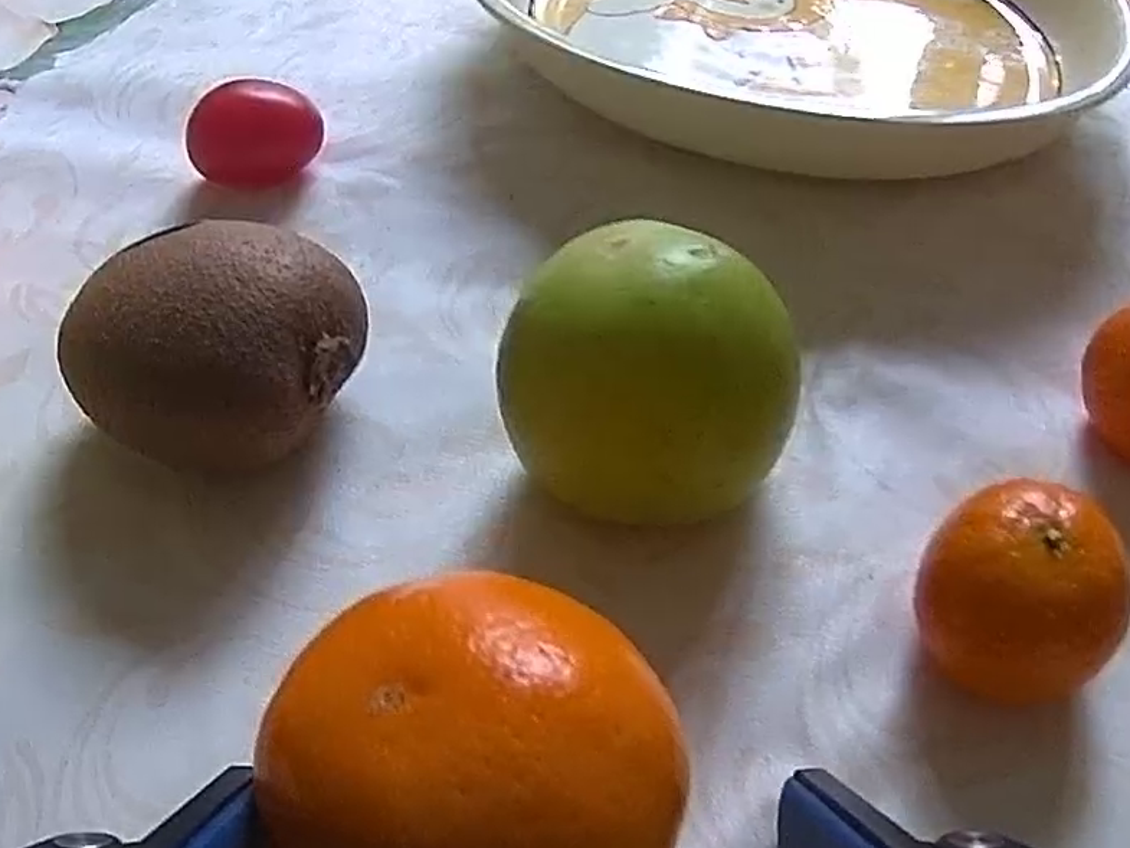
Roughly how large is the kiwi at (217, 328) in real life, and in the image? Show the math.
Physical span ≈ 4.9 cm
Endpoints: (139, 455), (279, 229)
Span in pixels = √((279 − 139)² + (455 − 229)²) = 266 px
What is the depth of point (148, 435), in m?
0.185
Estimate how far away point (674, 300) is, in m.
0.164
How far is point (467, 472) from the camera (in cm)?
19.8
